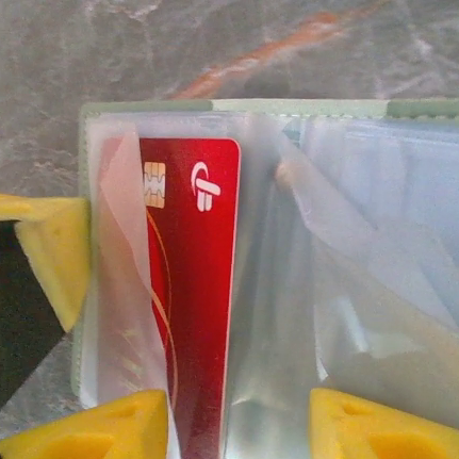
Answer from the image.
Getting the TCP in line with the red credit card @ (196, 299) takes 1.1 cm to the left and 1.6 cm up.
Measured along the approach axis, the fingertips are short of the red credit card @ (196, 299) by 2.1 cm.
